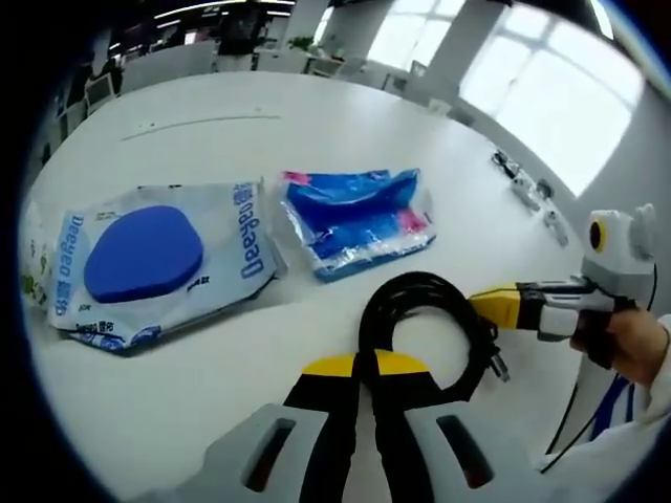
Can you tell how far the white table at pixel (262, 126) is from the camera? 258 mm
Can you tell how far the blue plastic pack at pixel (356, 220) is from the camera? 181 mm
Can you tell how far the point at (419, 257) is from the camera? 197 mm
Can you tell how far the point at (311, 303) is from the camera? 137 mm
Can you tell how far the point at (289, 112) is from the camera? 317 mm
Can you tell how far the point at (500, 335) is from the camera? 174 mm
